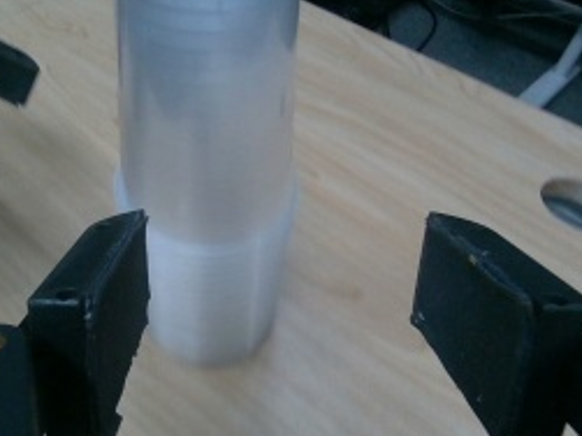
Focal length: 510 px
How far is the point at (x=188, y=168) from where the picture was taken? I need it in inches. Maybe 6.0 in.
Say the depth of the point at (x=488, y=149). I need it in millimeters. The depth is 385 mm.
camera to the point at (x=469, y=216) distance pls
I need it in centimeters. Its depth is about 33.7 cm.
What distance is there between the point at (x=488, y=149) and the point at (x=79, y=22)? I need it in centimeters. 36.2 cm or so.
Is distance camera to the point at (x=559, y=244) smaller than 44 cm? Yes
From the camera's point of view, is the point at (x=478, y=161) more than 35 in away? No
